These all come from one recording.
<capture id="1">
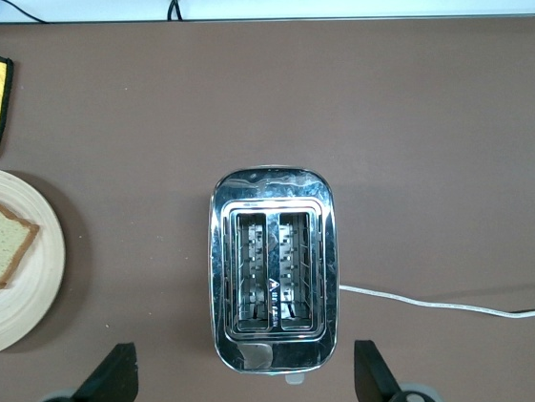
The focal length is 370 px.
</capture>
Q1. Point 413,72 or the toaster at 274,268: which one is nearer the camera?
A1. the toaster at 274,268

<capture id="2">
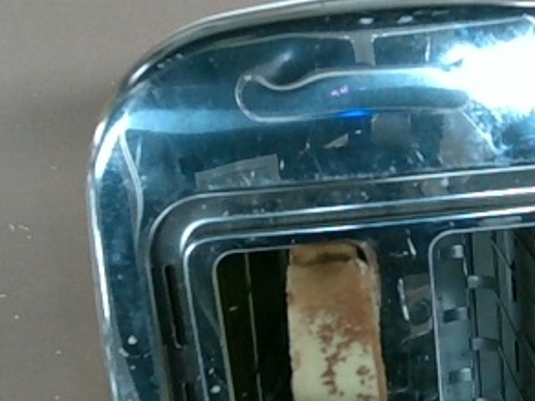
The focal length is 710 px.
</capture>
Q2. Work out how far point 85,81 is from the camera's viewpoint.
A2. approx. 36 cm

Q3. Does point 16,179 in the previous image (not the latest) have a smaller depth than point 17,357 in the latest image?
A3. no

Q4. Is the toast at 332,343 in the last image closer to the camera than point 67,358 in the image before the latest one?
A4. yes

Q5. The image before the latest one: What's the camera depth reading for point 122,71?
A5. approx. 64 cm

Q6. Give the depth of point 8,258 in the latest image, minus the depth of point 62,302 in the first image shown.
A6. -23 cm

